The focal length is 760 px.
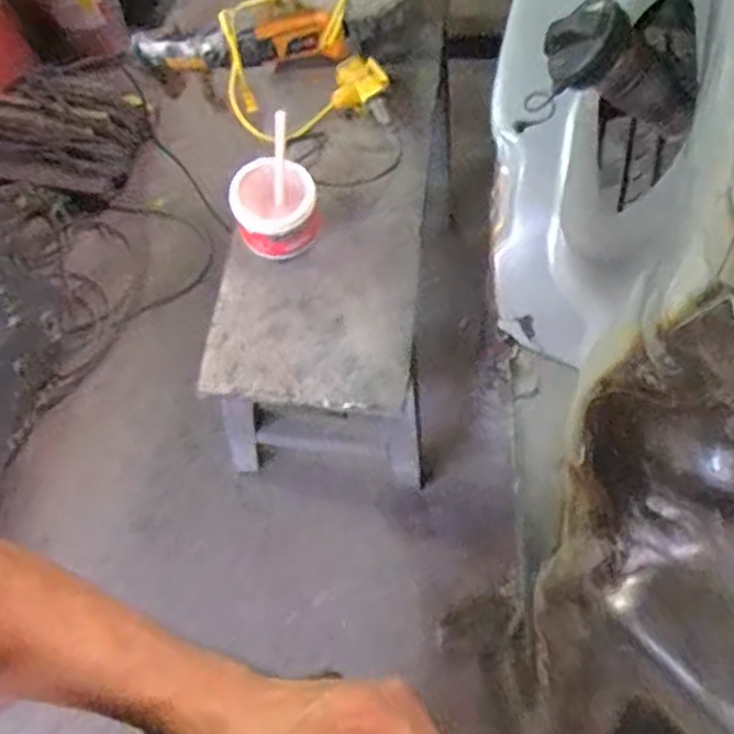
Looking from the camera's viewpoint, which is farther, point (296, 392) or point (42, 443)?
point (42, 443)

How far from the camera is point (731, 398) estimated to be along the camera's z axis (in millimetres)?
313

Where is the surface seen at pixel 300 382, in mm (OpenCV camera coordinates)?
(-78, 18, 910)

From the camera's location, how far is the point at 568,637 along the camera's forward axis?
46.5 cm

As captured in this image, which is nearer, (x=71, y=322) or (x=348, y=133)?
(x=348, y=133)

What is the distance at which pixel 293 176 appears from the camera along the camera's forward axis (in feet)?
3.159

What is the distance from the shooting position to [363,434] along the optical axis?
1.311 meters

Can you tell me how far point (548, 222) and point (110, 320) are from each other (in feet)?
3.872

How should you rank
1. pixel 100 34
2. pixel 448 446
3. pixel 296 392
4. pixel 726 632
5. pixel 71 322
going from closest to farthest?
pixel 726 632 → pixel 296 392 → pixel 448 446 → pixel 71 322 → pixel 100 34

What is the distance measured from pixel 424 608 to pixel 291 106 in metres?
0.897

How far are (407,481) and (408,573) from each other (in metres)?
0.165

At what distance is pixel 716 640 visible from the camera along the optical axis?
0.387 meters

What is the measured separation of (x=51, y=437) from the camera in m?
1.665

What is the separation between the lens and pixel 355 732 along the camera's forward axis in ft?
1.022

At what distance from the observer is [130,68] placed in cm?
174.7

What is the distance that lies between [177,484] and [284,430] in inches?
12.59

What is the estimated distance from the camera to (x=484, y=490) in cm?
140.0

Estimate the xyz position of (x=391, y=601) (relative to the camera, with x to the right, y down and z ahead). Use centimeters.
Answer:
(4.7, 42.7, 141.3)

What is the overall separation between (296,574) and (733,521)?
1.166 meters

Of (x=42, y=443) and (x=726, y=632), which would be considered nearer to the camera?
(x=726, y=632)

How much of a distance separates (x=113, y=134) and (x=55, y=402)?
58.3 centimetres

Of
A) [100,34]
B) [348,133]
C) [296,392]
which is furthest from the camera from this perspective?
[100,34]

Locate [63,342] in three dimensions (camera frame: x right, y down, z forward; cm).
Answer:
(-62.1, -5.3, 159.5)
